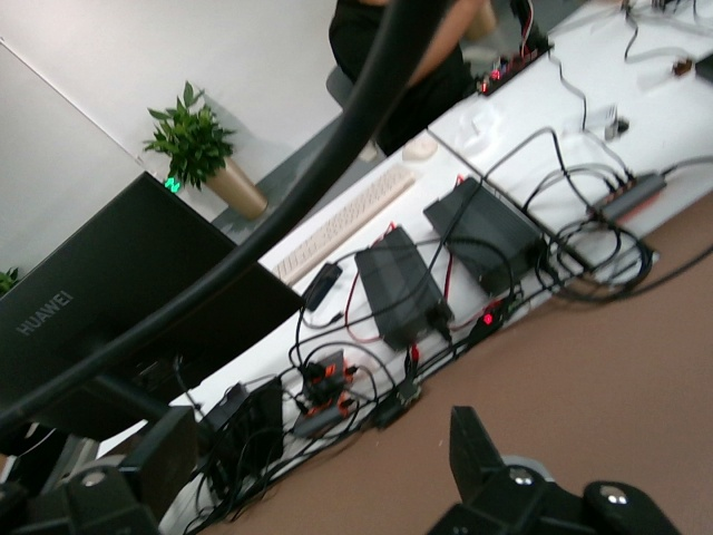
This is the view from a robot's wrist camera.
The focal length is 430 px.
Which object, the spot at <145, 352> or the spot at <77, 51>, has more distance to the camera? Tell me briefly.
The spot at <77, 51>, it's more distant.
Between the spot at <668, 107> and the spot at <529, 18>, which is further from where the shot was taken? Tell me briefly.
The spot at <529, 18> is farther.
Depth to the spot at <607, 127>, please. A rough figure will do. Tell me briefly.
Maybe 773mm.
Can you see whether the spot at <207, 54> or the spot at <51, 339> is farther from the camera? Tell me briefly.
The farther one is the spot at <207, 54>.
